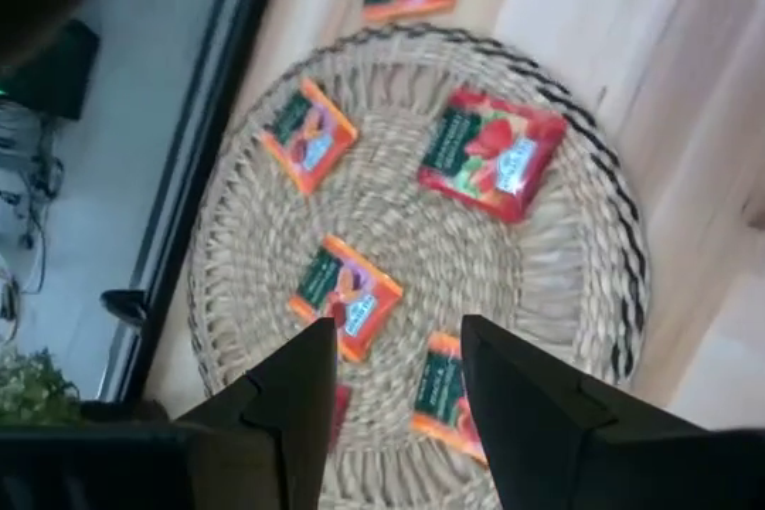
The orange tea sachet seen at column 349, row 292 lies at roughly 32.7cm from the camera.
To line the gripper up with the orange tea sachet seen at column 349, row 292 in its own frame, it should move 1.8cm to the left and 7.8cm down.
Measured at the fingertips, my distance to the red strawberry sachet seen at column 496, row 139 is 20.2cm.
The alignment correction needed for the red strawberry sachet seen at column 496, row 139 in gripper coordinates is 7.1cm to the right and 2.9cm up.
